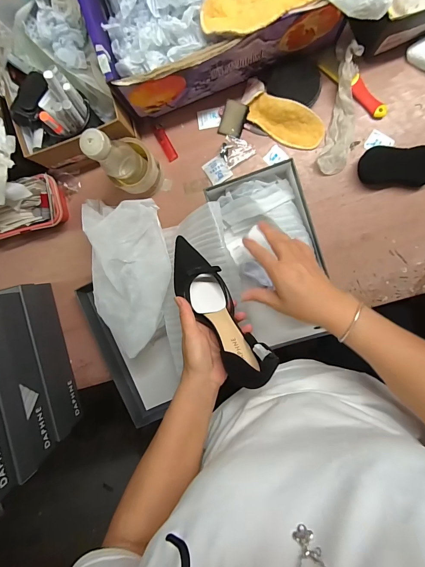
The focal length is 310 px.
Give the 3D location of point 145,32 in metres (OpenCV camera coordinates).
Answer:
(-0.099, -0.367, 0.438)

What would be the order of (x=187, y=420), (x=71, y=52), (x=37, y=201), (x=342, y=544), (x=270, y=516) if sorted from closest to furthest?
(x=342, y=544) < (x=270, y=516) < (x=187, y=420) < (x=71, y=52) < (x=37, y=201)

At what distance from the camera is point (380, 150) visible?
0.549 meters

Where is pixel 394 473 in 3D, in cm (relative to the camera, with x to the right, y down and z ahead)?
(13.5, 14.0, 23.7)

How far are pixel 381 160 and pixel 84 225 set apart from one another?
21.64 inches

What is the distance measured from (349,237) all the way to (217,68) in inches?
14.95

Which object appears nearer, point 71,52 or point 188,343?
point 188,343

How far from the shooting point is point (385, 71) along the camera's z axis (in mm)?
560

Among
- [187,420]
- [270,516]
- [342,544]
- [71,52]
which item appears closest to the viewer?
[342,544]

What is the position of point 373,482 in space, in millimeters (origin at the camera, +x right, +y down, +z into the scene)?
(118, 145, 234)

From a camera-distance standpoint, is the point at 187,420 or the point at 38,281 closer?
the point at 187,420

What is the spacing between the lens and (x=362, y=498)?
227 millimetres

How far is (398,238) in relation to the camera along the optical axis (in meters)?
0.578

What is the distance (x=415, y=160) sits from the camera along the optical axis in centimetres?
54.5

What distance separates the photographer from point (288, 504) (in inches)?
9.51

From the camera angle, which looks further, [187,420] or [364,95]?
[364,95]

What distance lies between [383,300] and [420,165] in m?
0.248

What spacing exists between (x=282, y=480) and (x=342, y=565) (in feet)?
0.234

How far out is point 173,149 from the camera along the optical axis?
602 millimetres

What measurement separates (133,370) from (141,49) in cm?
55.4

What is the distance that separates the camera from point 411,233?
0.573 m

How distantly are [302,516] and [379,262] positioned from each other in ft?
1.576

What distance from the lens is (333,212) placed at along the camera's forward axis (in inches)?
23.01
